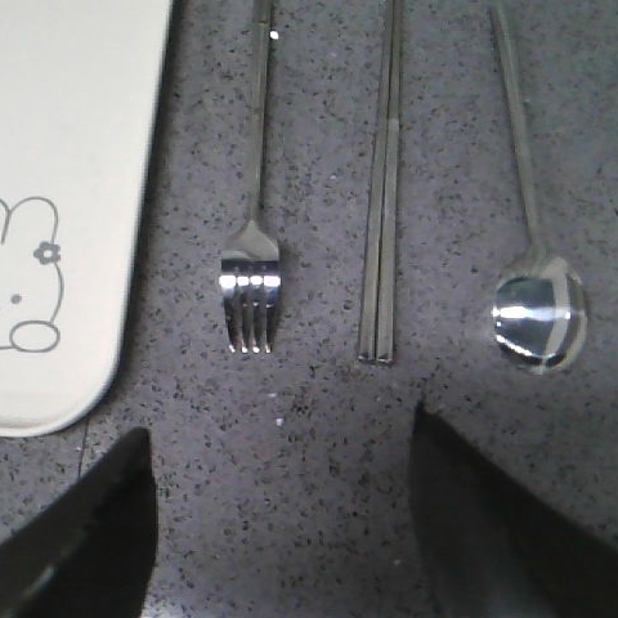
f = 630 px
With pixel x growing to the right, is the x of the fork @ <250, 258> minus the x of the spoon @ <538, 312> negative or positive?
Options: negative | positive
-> negative
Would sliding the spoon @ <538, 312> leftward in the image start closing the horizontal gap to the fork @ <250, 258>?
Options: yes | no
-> yes
